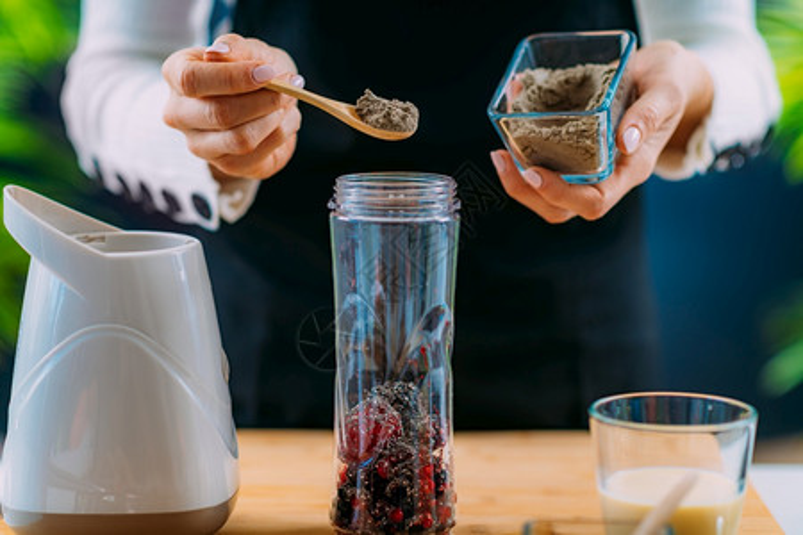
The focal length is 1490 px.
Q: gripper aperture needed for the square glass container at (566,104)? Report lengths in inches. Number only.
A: 2.9
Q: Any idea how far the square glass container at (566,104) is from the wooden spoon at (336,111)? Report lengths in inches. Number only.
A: 6.3
